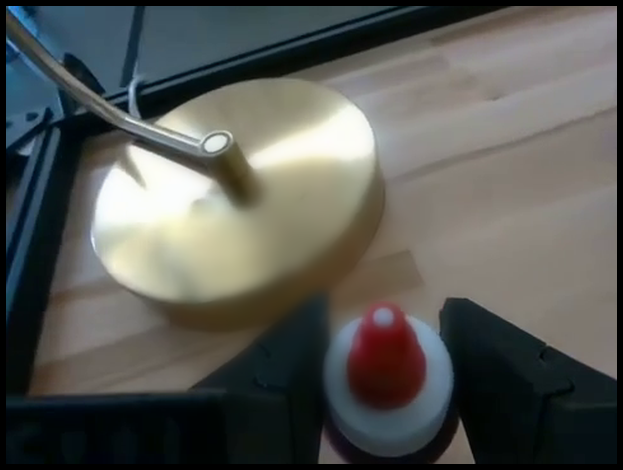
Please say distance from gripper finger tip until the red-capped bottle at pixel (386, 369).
Roughly 3.2 cm.
